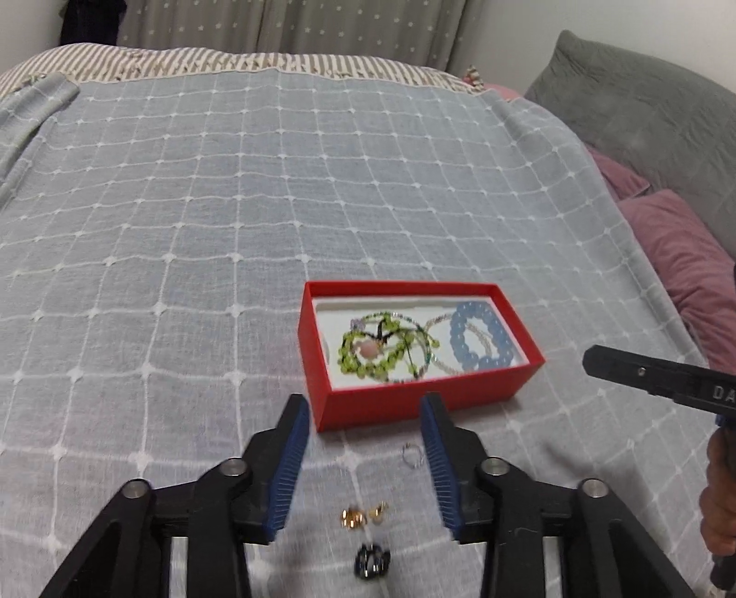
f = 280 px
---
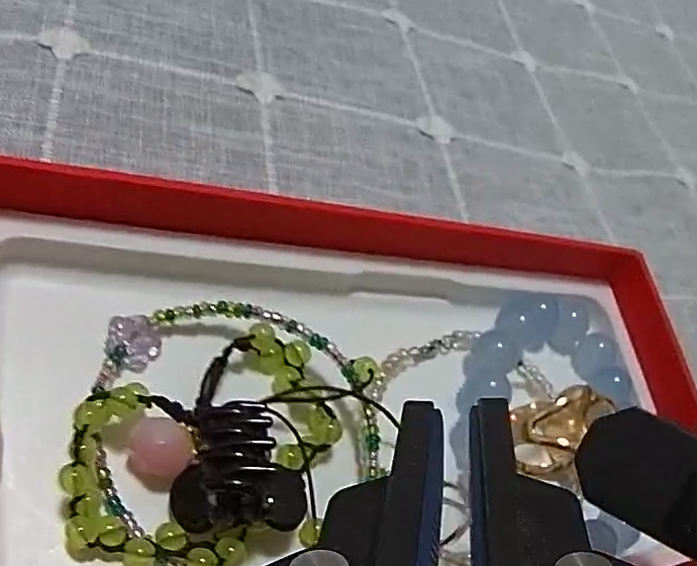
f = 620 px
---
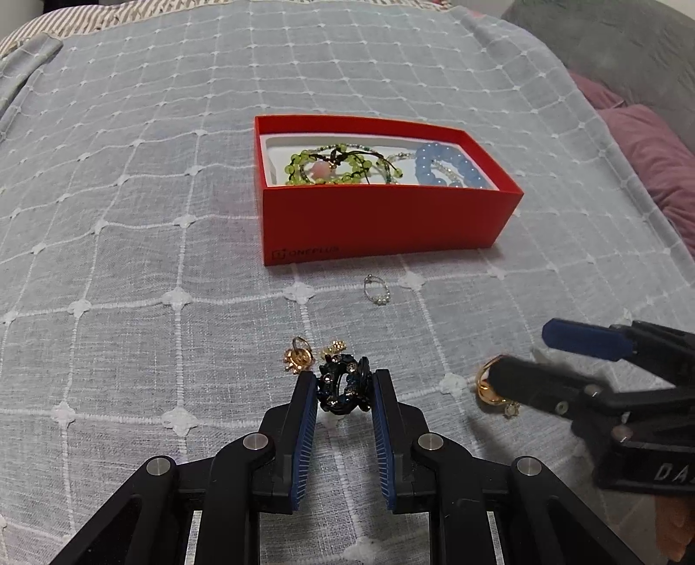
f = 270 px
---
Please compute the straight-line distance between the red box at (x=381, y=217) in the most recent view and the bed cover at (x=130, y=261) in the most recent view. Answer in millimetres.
165 mm

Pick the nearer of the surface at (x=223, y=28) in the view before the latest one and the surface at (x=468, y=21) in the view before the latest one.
the surface at (x=223, y=28) in the view before the latest one

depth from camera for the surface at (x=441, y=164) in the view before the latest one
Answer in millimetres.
277 mm

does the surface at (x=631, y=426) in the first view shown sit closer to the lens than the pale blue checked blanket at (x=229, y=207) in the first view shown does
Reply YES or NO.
YES

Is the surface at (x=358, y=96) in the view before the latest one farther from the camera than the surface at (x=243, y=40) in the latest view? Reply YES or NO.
NO

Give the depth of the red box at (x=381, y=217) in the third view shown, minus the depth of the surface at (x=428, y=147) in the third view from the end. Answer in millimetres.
-421 mm

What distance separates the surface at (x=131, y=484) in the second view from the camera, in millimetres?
131 mm

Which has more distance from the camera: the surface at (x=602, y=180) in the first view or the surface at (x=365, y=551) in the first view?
the surface at (x=602, y=180) in the first view

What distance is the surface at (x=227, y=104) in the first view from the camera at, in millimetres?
547 mm

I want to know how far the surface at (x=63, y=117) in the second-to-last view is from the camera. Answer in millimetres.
212 mm

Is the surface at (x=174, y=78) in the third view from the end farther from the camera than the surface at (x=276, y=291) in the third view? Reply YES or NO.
YES

